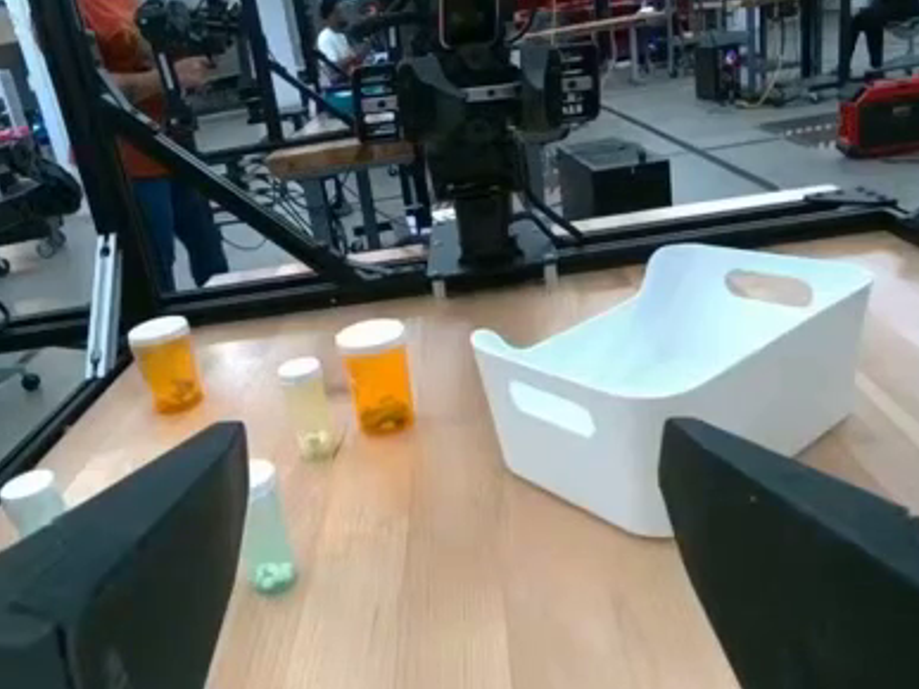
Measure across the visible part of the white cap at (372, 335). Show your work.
Actual span ≈ 4.5 cm
Opposite edges: (337, 345), (404, 328)
Span in the image = √((404 − 337)² + (345 − 328)²) = 69 px
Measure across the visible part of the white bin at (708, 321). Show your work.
Actual span ≈ 20.6 cm
Opposite edges: (506, 462), (865, 303)
Span in the image = √((865 − 506)² + (462 − 303)²) = 393 px
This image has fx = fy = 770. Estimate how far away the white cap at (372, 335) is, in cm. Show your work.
Depth = focal length × actual span ÷ span in the image = 770 × 4.5 ÷ 69 = 50.2 cm
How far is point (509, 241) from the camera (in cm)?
76.4
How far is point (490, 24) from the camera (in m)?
0.577
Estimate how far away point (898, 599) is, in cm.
6.7
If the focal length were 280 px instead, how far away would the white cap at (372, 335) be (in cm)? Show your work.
Depth = focal length × actual span ÷ span in the image = 280 × 4.5 ÷ 69 = 18.3 cm
